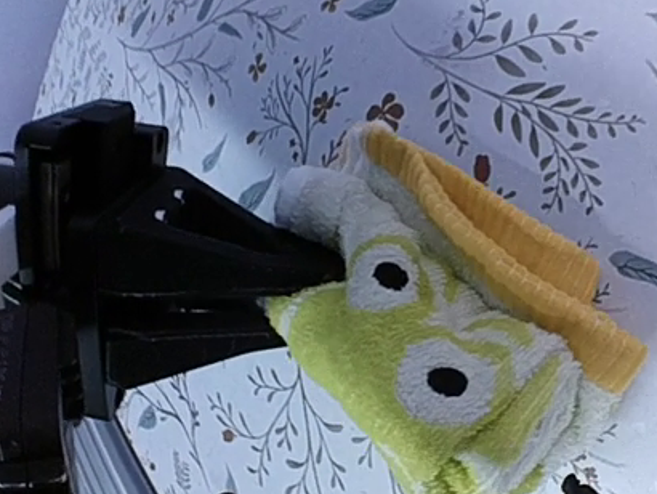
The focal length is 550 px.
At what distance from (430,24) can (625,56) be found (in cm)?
7.6

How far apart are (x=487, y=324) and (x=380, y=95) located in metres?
0.107

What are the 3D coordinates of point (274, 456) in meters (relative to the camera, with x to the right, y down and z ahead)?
(-0.026, 0.095, 0.238)

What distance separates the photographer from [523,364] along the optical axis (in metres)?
0.117

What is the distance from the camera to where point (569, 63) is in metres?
0.147

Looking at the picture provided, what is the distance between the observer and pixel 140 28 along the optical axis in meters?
0.380

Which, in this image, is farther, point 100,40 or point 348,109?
point 100,40

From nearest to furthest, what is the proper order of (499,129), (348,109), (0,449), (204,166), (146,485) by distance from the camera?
(0,449), (499,129), (348,109), (204,166), (146,485)

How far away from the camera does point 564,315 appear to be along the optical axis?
123 mm

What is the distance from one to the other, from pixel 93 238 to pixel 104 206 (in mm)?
18

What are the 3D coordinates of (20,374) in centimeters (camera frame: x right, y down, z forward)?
(-6.0, 2.4, 9.3)

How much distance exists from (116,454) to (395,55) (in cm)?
35.1

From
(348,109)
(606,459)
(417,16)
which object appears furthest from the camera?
(348,109)

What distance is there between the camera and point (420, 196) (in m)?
0.158

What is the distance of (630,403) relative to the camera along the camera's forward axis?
129 mm

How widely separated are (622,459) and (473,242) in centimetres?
7.6

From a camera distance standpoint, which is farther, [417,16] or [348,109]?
[348,109]

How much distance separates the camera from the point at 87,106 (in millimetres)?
166

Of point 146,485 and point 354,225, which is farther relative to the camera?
point 146,485

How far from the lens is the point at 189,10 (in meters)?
0.322

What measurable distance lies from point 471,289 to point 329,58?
0.420 ft

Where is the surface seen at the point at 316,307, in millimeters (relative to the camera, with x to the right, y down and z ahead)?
(-3, 17, 152)

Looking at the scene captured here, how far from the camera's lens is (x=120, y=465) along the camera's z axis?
0.375 metres
